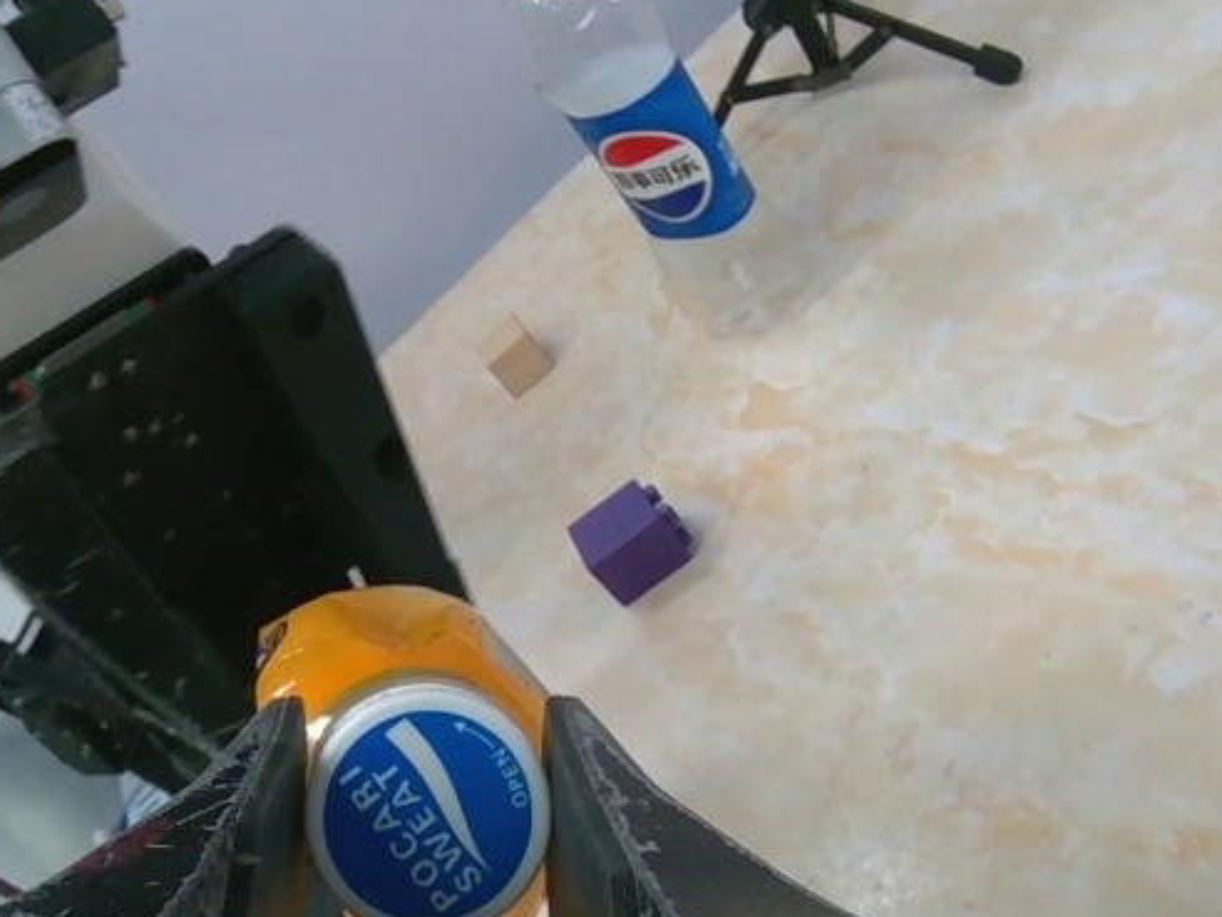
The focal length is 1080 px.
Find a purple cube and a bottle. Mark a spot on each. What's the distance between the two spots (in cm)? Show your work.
Purple cube: pixel (634, 542), depth ≈ 46.1 cm
Bottle: pixel (612, 78), depth ≈ 43.6 cm
Offset in the image plane ≈ 18.9 cm
Depth offset = 46.1 - 43.6 = 2.5 cm
Distance = √(offset in the image plane² + depth offset²) = √(18.9² + 2.5²) = 19.1 cm
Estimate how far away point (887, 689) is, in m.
0.381
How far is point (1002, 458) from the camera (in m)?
0.404
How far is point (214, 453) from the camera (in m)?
0.211
